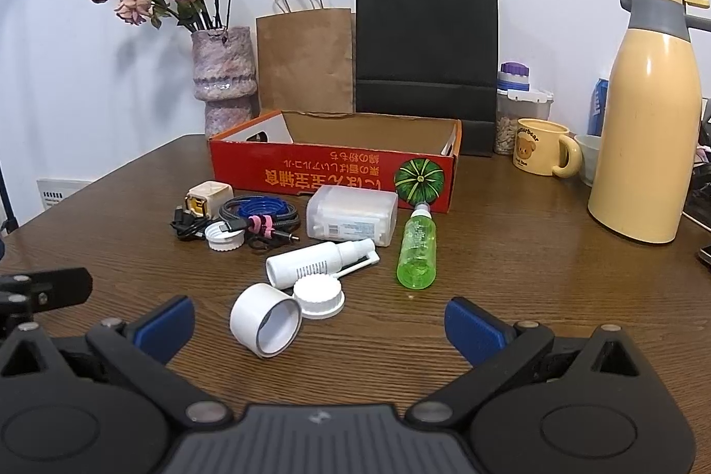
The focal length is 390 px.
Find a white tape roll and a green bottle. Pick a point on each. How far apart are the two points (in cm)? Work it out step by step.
White tape roll: pixel (267, 317), depth ~ 23.7 cm
Green bottle: pixel (416, 265), depth ~ 30.2 cm
Offset across the image ~ 11.4 cm
Depth offset = 30.2 - 23.7 = 6.5 cm
Straight-line distance = sqrt(offset across the image**2 + depth offset**2) = sqrt(11.4**2 + 6.5**2) = 13.1 cm
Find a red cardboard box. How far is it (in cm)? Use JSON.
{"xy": [281, 151], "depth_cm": 48.1}
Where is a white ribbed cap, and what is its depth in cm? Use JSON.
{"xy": [318, 293], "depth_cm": 28.6}
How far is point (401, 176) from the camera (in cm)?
43.9
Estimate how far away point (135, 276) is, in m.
0.336
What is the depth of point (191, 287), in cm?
32.2
